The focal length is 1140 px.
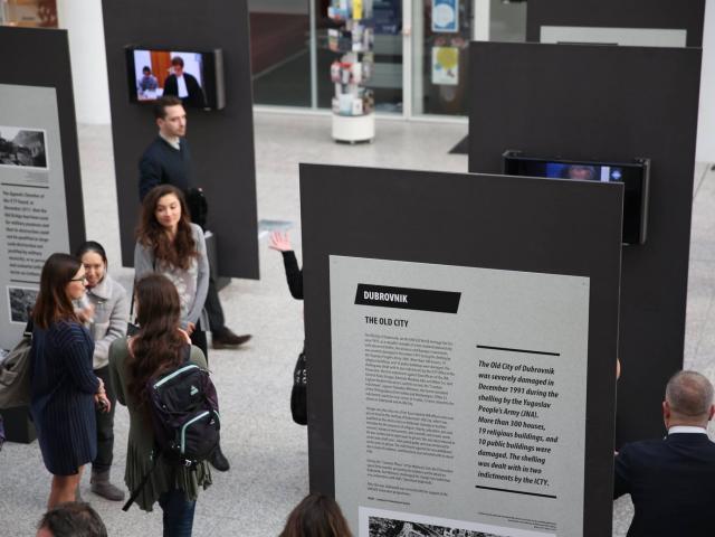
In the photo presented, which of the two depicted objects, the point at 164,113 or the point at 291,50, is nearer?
the point at 164,113

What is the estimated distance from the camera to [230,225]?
9367mm

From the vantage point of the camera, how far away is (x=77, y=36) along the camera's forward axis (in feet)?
49.2

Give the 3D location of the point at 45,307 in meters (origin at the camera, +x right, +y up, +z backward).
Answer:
(-1.41, -0.17, -5.19)

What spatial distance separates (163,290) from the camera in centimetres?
476

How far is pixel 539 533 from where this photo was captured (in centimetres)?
406

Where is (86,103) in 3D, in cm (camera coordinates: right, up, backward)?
(-366, 222, -1545)

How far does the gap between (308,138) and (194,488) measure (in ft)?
33.4

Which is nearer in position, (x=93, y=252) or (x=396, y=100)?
(x=93, y=252)

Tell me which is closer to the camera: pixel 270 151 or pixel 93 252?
pixel 93 252

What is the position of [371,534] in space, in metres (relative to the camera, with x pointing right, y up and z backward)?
(0.05, -1.00, -4.31)

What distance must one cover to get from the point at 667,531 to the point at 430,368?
104 cm

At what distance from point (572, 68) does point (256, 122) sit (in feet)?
34.0

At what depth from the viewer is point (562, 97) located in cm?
593

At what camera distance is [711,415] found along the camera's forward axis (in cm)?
425

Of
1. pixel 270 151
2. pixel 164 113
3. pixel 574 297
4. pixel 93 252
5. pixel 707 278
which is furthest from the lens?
pixel 270 151

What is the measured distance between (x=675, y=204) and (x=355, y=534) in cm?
271

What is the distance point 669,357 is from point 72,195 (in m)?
3.40

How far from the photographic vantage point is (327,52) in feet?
53.3

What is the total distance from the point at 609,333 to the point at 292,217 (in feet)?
25.4

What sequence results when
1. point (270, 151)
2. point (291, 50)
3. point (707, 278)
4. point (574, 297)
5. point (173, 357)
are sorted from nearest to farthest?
point (574, 297) < point (173, 357) < point (707, 278) < point (270, 151) < point (291, 50)

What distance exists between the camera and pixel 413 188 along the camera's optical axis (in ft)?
12.7

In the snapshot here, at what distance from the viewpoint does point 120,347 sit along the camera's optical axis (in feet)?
16.0
